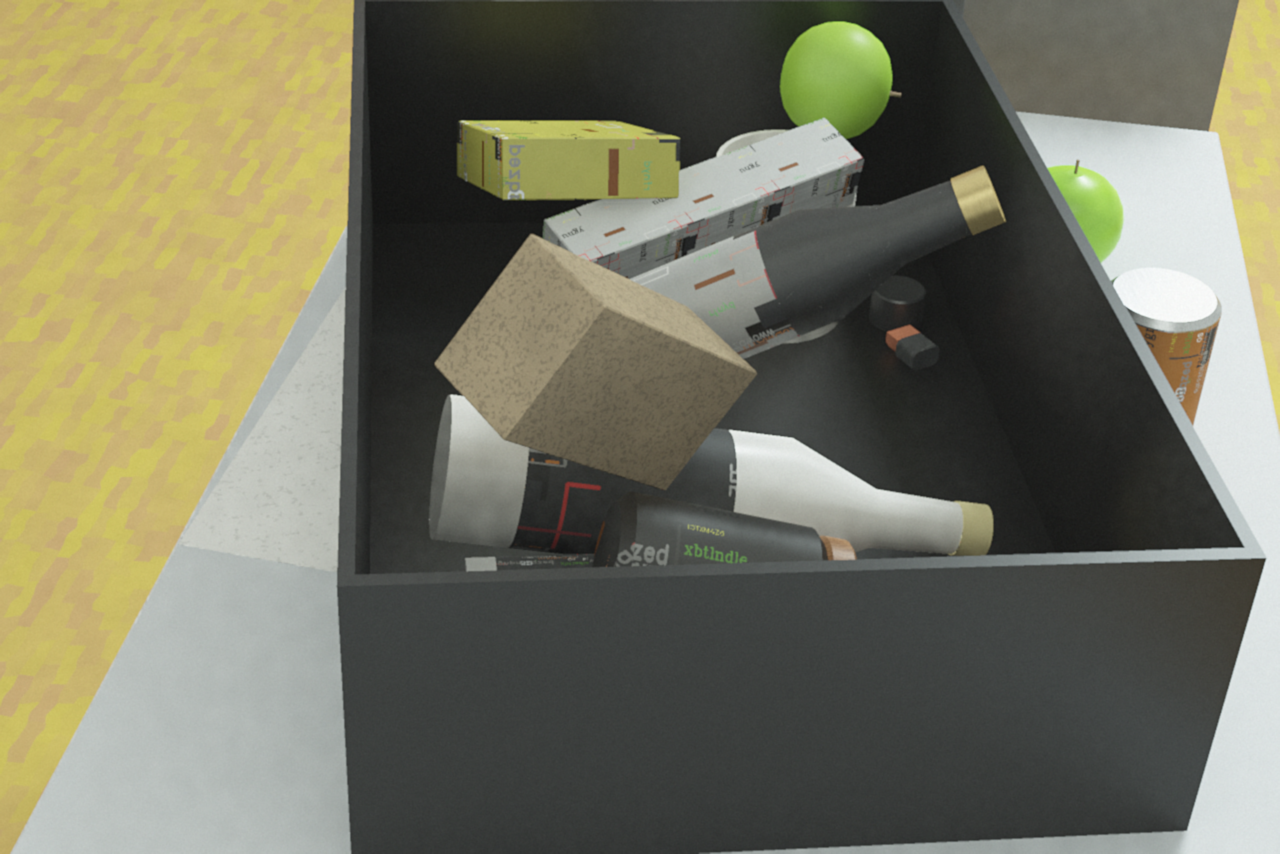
**Question:** How far do you reckon the plug at (912, 347) is from the cylinder at (897, 304)?
**Answer:** About 3.8 cm

**Question:** Checking: how far is the cylinder at (897, 304) from my camera right now?
**Answer:** About 130.5 cm

**Question:** What's the z-distance of the plug at (912, 347) from the camera?
**Answer:** About 128.1 cm

**Question:** Which sits in front relative to the camera, the box at (593, 367) or the surface at (163, 222)?
**Answer:** The box at (593, 367)

**Question:** Estimate how far from the lens the surface at (692, 291) is.
**Answer:** About 100.7 cm

**Question:** Please report the distance between the lens and the surface at (390, 785).
**Answer:** About 89.8 cm

